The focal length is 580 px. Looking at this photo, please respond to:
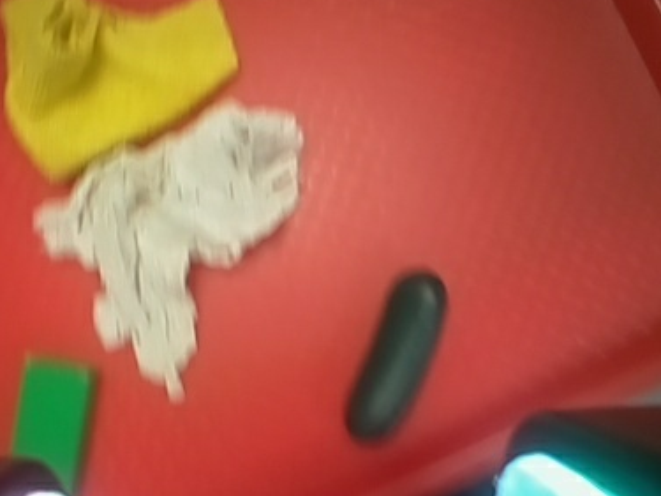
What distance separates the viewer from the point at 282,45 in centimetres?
25.3

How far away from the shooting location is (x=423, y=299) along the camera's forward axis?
23.2 centimetres

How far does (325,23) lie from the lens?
0.26 m

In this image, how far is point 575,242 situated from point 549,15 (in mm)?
100

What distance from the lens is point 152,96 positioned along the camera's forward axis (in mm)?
242

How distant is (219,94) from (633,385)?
0.21m

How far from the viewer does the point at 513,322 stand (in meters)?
0.25

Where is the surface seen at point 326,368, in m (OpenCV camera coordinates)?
(-0.001, 0.050, 0.243)

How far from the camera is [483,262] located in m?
0.25

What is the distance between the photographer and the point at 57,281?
24.1 cm

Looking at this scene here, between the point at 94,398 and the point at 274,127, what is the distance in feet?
0.44

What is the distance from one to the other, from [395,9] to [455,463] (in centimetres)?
19.3

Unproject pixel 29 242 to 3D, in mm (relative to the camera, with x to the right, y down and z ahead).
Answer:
(-129, -3, 242)

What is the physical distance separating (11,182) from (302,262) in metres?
0.13

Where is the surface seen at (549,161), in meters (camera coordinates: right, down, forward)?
(0.093, -0.037, 0.255)

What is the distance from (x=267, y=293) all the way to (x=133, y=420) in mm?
79

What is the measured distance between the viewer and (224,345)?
242mm

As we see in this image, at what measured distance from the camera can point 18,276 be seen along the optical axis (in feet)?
0.79
